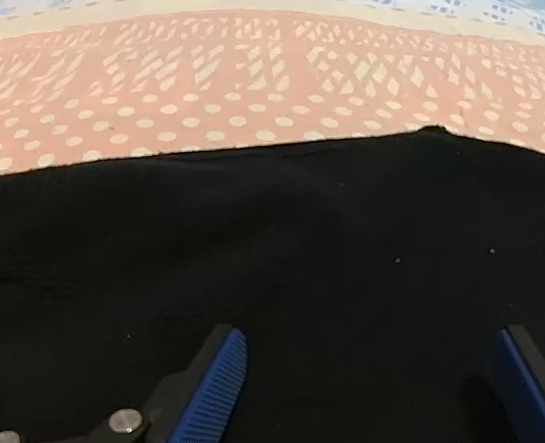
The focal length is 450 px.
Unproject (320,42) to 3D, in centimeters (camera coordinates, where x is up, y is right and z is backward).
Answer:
(13.7, 3.3, -32.4)

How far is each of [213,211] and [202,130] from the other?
0.293 feet

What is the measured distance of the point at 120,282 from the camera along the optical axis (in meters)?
0.128

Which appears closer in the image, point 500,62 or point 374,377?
point 374,377

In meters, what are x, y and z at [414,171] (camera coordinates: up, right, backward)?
(0.020, 0.056, -0.170)

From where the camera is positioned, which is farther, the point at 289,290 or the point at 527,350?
the point at 289,290

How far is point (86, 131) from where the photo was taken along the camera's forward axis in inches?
8.52

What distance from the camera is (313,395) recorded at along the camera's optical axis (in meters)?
0.109

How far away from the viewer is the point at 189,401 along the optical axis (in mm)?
84

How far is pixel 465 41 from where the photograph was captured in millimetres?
368

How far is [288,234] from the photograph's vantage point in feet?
0.464

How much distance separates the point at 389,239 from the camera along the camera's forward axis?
5.74 inches

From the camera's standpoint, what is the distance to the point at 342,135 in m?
0.225

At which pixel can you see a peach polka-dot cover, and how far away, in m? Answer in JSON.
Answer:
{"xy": [233, 83], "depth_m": 0.263}

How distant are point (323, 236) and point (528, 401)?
8.2cm

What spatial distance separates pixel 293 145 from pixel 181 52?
16.6 centimetres

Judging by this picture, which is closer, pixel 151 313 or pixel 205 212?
pixel 151 313

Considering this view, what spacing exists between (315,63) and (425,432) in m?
0.255
